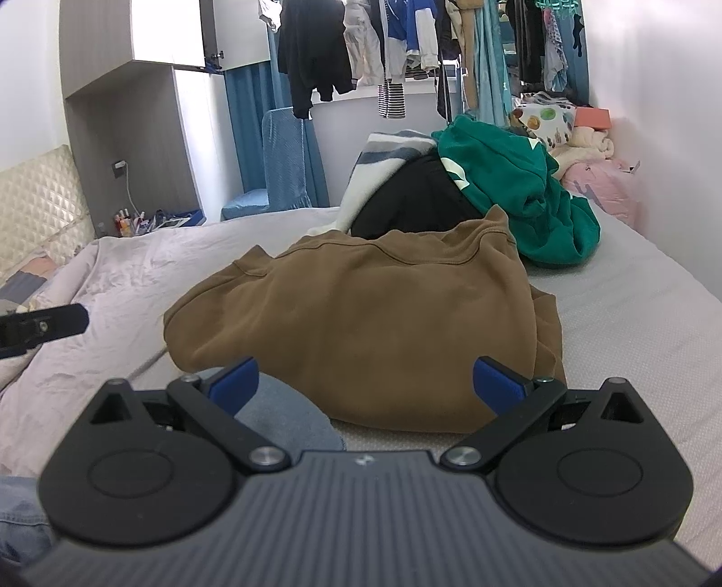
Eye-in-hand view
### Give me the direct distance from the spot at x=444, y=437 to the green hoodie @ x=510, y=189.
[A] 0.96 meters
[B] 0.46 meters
B

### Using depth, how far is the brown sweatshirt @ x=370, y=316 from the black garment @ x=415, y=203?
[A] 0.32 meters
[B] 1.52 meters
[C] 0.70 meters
A

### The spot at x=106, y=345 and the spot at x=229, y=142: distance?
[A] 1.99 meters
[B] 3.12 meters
A

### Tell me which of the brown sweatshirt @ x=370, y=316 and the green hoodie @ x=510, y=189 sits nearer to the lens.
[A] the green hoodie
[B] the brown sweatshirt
B

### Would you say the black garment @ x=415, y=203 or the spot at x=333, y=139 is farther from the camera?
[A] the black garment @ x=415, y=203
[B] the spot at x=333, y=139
B

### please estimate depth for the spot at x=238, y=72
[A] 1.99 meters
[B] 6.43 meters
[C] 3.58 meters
A

